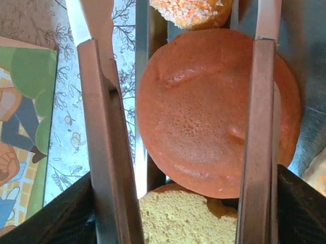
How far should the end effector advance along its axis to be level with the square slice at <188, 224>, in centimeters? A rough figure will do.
4 centimeters.
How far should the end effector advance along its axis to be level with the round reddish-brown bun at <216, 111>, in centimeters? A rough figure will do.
4 centimeters.
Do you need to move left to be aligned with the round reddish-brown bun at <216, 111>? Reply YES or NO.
NO.
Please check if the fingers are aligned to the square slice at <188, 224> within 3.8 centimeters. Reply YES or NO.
NO.
